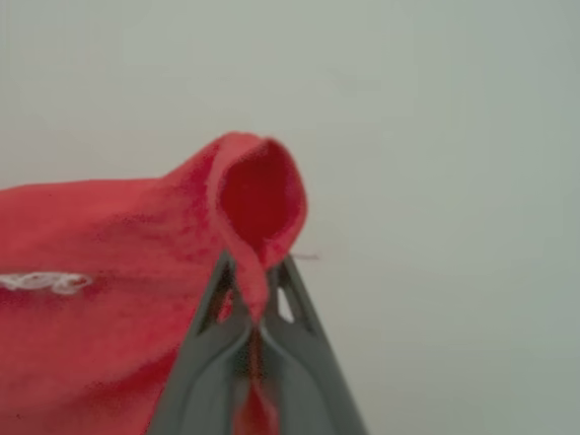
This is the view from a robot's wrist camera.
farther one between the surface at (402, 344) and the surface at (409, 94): the surface at (402, 344)
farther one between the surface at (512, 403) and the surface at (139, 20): the surface at (512, 403)
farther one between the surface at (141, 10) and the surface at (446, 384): the surface at (446, 384)
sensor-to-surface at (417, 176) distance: 23.1 centimeters
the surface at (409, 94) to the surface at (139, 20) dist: 12.3 centimeters
